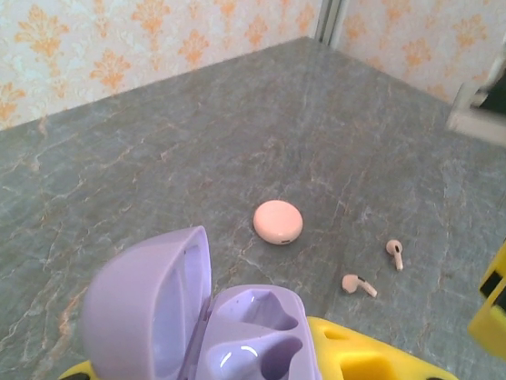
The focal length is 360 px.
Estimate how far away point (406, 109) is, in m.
0.581
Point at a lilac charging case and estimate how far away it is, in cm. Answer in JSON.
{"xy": [236, 351], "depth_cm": 6.5}
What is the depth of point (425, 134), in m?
0.536
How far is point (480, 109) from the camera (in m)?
0.158
